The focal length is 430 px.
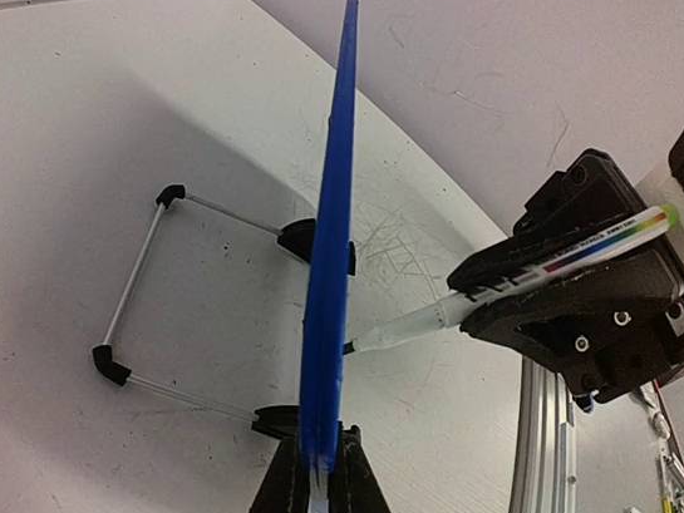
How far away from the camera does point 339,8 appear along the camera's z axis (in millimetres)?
677

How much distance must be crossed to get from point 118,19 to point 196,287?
0.365 m

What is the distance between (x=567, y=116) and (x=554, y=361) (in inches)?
24.44

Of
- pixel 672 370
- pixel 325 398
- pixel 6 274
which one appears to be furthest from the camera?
pixel 6 274

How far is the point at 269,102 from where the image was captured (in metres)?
0.495

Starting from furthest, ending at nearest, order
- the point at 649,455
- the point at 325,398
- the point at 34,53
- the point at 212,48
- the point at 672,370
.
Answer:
the point at 649,455 > the point at 212,48 > the point at 34,53 > the point at 672,370 > the point at 325,398

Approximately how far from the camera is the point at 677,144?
0.122 meters

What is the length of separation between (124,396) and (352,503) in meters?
0.192

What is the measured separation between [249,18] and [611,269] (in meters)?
0.688

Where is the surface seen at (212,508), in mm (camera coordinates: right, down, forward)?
(-70, 141, 202)

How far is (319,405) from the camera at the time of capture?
65 mm

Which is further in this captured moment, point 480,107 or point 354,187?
point 480,107

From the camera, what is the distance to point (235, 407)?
0.820ft

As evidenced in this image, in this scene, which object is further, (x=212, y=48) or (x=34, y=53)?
(x=212, y=48)

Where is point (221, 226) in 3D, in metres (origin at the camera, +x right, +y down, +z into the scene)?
(-0.096, -0.024, 0.330)

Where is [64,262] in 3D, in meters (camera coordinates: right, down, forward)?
(-0.171, 0.006, 0.227)

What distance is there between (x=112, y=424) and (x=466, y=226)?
560mm

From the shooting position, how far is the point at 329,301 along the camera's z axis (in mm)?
68

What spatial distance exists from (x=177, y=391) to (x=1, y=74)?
0.302m

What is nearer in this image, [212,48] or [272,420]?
[272,420]

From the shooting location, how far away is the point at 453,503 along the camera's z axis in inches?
12.10

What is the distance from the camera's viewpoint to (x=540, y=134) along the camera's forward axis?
25.99 inches

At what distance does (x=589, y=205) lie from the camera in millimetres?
145
